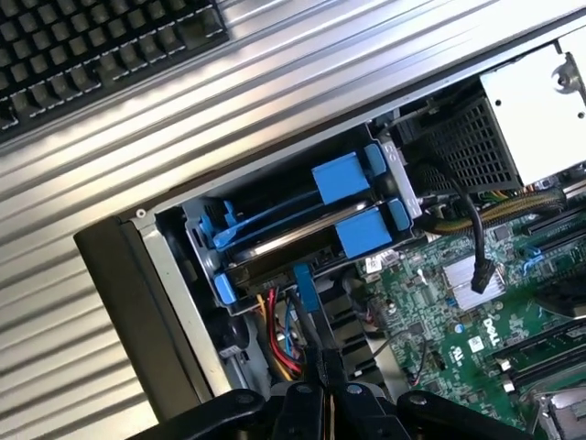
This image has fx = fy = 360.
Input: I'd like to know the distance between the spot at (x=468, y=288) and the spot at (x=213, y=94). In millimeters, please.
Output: 305 mm
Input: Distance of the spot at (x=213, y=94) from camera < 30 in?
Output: yes
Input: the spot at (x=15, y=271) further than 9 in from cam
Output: yes
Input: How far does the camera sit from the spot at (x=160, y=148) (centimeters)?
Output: 36.1 cm
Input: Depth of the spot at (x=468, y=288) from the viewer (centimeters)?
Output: 32.8 cm
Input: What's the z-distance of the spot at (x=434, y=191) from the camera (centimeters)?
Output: 30.8 cm
